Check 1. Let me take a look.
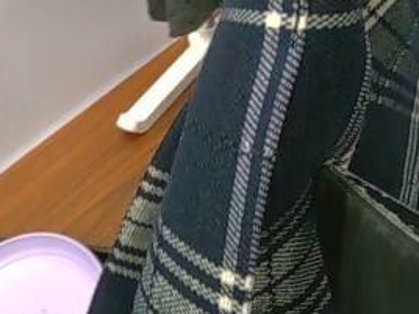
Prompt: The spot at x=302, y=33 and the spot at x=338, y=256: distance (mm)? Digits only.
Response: 49

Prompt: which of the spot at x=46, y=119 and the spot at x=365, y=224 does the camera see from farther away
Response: spot at x=46, y=119

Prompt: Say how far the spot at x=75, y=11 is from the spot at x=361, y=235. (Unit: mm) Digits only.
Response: 681

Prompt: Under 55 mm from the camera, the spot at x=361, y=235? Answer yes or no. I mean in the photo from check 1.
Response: No

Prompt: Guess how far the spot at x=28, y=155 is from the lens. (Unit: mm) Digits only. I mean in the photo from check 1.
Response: 787

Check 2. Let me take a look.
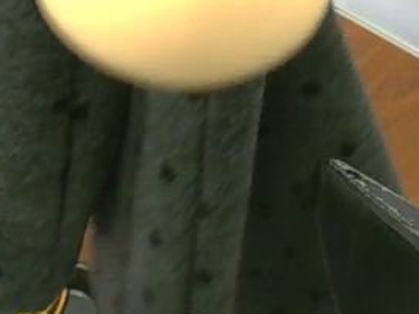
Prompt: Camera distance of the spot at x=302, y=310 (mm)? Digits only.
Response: 170

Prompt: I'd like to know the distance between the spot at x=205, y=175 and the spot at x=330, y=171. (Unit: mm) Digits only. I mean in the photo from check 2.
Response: 31

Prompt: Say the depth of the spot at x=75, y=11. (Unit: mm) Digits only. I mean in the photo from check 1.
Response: 739

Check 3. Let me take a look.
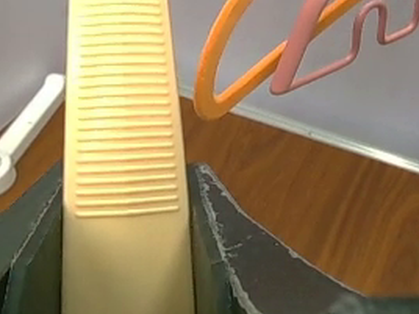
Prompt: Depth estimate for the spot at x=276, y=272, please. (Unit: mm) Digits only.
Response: 86

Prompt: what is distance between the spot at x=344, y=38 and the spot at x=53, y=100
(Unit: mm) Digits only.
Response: 388

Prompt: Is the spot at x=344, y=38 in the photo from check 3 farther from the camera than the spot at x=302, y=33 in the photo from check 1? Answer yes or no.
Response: Yes

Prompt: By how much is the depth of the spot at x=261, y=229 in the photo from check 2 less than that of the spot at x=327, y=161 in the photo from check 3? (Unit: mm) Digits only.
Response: 591

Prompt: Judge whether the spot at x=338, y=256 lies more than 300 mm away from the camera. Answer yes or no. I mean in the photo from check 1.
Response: No

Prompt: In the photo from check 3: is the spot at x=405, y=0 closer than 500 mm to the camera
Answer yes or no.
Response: No

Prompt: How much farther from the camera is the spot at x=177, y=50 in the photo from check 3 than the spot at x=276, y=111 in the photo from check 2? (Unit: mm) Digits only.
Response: 747

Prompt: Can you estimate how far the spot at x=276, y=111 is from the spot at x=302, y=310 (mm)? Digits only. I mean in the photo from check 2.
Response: 58

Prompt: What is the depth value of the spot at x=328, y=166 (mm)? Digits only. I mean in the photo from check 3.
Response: 745

